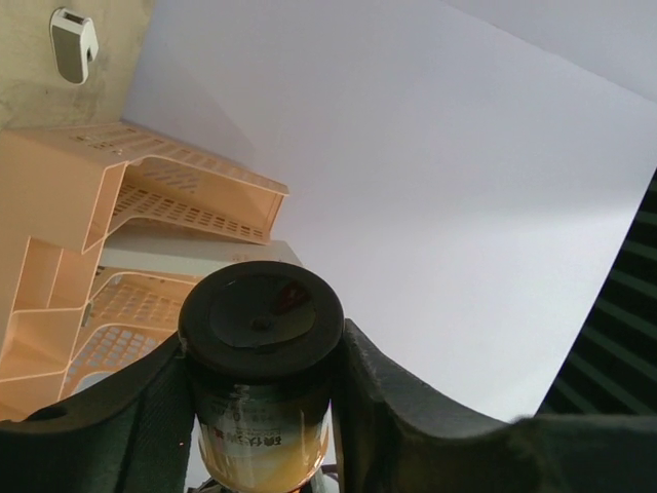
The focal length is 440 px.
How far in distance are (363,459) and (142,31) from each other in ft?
2.22

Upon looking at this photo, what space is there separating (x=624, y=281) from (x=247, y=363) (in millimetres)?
2149

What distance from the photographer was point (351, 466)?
0.369 feet

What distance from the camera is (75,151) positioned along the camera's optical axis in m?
0.37

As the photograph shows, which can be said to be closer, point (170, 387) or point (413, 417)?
point (413, 417)

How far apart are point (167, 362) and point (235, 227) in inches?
23.19

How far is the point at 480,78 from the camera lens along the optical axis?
30.19 inches

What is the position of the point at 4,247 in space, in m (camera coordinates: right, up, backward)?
(-0.287, 0.000, -0.367)

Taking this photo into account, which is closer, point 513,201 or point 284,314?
point 284,314

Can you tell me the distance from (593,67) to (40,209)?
2.833 feet

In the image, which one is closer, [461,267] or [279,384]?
[279,384]

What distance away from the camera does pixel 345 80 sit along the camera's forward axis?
2.403 feet

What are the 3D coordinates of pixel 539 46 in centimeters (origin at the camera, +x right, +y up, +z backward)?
(35.5, 33.8, -77.1)

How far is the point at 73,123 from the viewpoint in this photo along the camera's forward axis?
483 mm

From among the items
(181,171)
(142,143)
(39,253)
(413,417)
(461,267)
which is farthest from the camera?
(461,267)

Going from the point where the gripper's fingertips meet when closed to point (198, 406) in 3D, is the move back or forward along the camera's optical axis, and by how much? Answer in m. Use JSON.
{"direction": "back", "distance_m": 0.026}

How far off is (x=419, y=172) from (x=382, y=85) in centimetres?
15.9

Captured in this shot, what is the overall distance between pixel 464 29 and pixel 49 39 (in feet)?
2.05

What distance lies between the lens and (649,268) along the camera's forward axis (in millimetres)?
1809

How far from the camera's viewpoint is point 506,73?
0.77 metres

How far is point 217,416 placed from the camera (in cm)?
11.8

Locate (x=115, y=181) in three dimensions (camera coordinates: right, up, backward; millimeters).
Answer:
(-211, 65, -422)

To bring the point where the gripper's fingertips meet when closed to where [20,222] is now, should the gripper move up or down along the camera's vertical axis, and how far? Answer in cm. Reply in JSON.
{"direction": "up", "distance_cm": 4.8}

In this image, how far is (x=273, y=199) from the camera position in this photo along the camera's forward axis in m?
0.71

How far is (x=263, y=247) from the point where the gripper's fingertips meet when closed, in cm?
50.8

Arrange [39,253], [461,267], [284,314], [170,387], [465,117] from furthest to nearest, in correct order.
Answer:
[461,267]
[465,117]
[39,253]
[284,314]
[170,387]

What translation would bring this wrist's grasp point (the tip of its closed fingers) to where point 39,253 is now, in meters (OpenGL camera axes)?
(-0.252, 0.020, -0.244)
